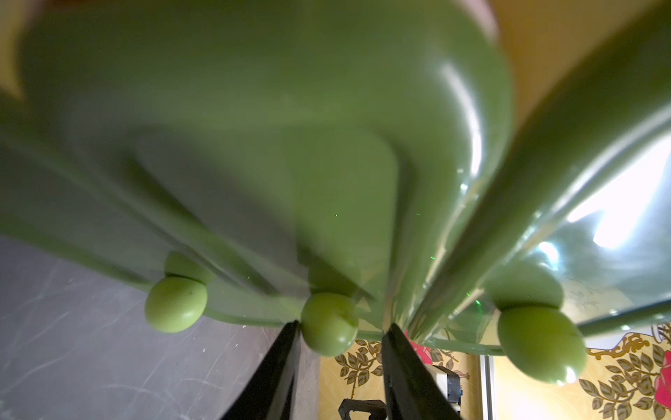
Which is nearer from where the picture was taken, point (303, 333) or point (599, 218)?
point (599, 218)

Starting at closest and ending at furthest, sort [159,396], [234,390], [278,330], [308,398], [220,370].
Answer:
[159,396] → [220,370] → [234,390] → [278,330] → [308,398]

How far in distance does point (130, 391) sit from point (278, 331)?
208 millimetres

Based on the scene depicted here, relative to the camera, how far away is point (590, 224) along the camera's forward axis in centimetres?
5.1

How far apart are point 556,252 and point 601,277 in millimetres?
21

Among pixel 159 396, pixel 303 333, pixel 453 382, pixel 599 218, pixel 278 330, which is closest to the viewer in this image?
pixel 599 218

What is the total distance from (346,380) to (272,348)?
67.2cm

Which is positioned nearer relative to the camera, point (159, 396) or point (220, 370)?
point (159, 396)

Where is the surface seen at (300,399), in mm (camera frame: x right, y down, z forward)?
(-66, 328, 419)

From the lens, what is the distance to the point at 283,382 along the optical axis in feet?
0.230

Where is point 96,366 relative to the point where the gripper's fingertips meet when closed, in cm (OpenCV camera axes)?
(-11.5, 2.2, 1.6)

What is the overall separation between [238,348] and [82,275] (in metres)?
0.160

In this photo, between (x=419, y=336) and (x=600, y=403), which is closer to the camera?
(x=419, y=336)

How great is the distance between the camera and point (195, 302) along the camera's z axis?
0.355 ft

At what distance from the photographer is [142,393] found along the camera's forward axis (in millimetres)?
133

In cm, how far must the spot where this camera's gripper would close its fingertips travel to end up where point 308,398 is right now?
49.3

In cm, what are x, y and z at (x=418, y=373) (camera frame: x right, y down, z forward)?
(2.3, 4.5, 6.7)

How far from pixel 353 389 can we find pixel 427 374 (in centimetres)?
68.3

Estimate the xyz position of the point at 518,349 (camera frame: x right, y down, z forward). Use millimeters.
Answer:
(66, 50, 85)

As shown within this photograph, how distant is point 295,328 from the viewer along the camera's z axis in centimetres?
8.9

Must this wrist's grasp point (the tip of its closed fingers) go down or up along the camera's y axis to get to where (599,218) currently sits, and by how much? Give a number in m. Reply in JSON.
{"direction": "up", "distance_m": 0.047}

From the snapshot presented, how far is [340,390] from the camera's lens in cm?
61.8

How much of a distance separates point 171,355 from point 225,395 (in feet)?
0.286

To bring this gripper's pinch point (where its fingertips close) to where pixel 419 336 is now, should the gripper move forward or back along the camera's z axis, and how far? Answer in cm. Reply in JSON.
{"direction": "forward", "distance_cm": 3.1}

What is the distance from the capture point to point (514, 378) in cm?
56.7

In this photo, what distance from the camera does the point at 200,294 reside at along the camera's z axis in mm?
112

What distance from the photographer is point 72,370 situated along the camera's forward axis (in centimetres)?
10.2
